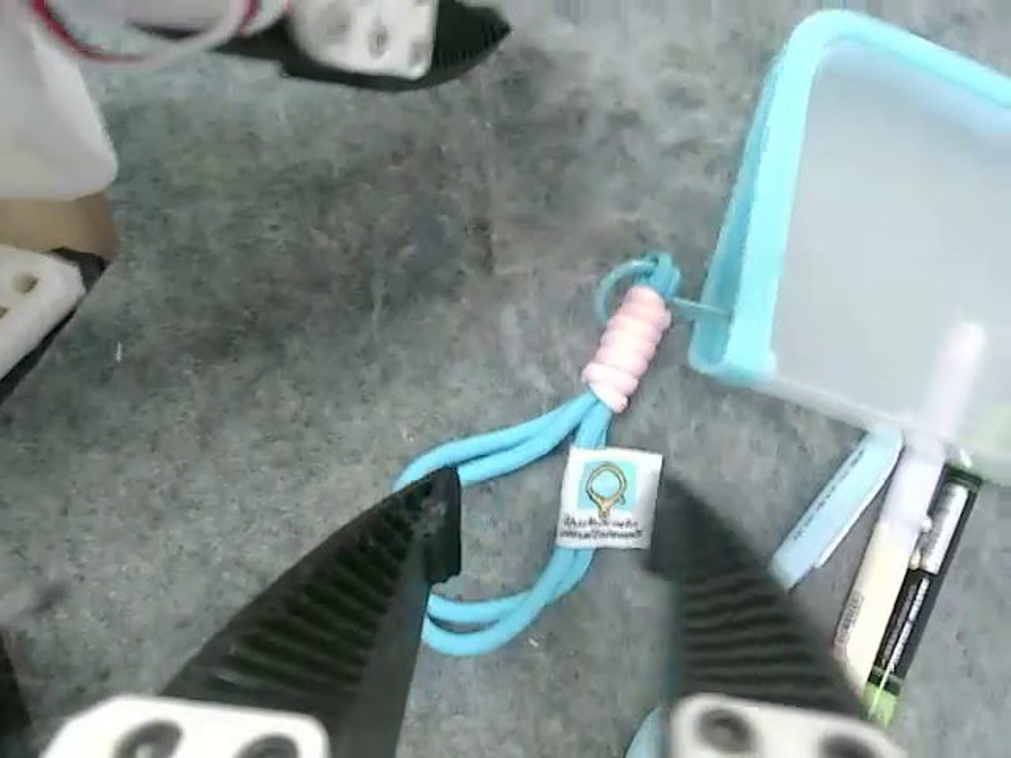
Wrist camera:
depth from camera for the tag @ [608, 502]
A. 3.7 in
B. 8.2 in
B.
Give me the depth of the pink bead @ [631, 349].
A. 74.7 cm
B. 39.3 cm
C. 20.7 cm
C.
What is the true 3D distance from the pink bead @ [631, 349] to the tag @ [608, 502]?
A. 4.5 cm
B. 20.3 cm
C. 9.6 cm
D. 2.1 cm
A.
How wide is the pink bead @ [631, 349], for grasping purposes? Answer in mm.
15 mm
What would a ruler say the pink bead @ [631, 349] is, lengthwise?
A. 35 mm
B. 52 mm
A.
